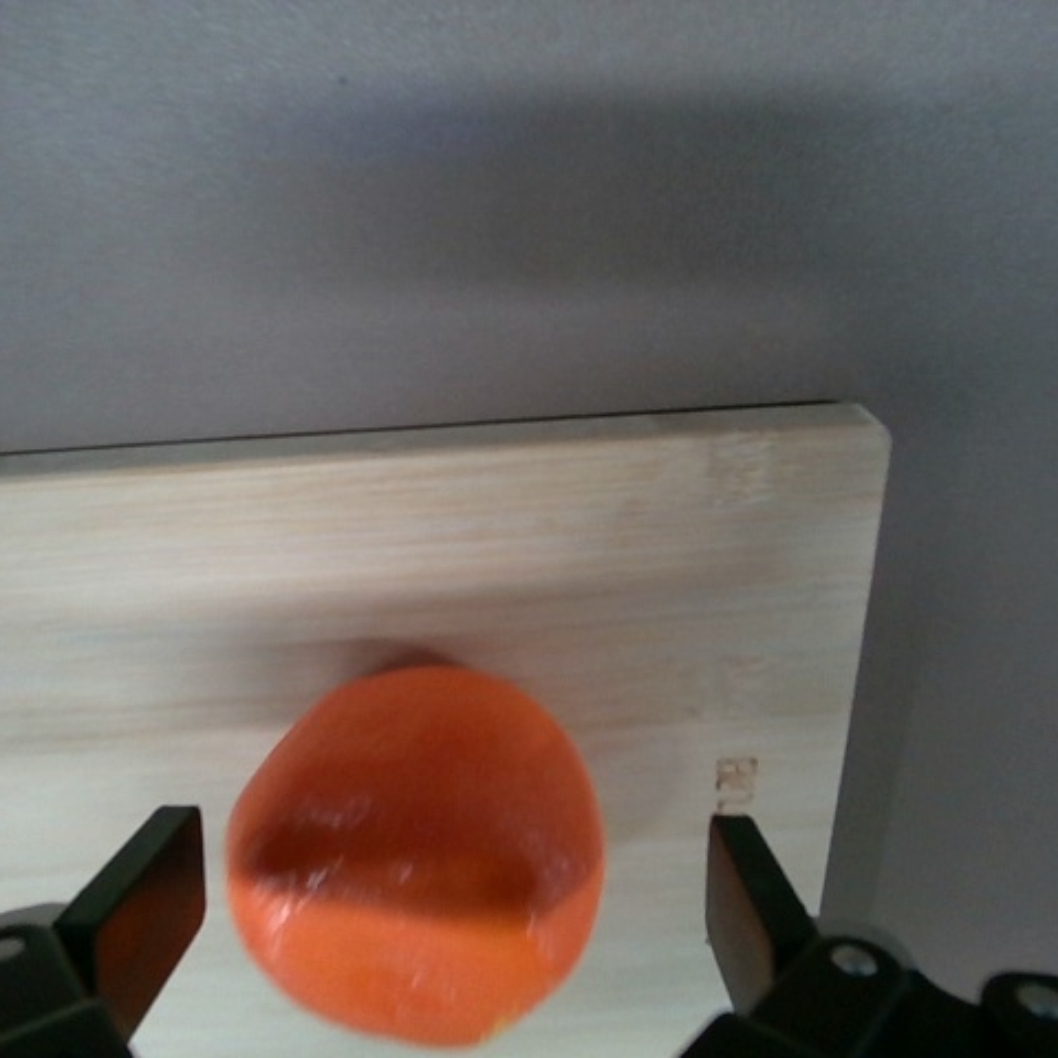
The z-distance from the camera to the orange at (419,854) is 0.147 metres.
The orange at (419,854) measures 0.071 metres across.
